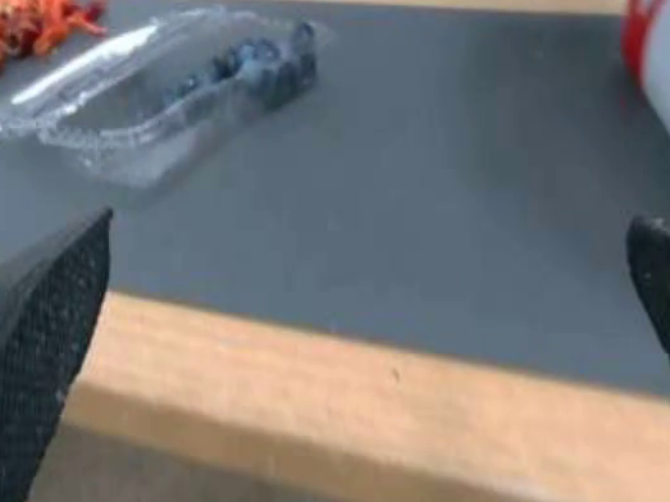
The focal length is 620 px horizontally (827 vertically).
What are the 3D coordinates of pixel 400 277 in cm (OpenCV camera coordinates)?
(3.2, 1.0, 31.2)

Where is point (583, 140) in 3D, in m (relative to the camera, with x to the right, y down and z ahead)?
(0.162, -0.054, 0.406)

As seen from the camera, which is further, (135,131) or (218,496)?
(218,496)

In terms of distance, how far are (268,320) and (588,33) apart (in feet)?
1.300

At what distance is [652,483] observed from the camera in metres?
0.227

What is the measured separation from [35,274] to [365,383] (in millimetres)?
186

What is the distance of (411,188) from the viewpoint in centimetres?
37.0

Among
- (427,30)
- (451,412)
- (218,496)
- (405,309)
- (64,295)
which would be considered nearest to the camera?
(64,295)

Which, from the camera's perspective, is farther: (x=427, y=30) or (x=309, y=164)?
(x=427, y=30)

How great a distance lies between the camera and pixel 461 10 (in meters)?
0.607

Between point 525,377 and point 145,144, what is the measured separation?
0.260 meters

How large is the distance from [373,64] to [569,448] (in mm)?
326

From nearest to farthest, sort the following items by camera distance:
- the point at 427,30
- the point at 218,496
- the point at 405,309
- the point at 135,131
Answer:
1. the point at 405,309
2. the point at 135,131
3. the point at 427,30
4. the point at 218,496

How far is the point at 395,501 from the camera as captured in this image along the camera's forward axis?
0.242 m

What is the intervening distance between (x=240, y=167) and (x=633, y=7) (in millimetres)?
293

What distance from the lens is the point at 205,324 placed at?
11.51 inches

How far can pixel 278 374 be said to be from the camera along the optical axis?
0.269 meters

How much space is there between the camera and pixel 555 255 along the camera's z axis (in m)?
0.321

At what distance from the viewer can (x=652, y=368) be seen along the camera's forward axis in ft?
0.865

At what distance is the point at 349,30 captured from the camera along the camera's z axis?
0.575 metres

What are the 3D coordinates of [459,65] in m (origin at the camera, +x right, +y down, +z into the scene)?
(0.101, -0.114, 0.504)

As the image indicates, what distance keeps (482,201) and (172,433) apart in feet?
0.646

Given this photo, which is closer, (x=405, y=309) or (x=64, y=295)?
(x=64, y=295)
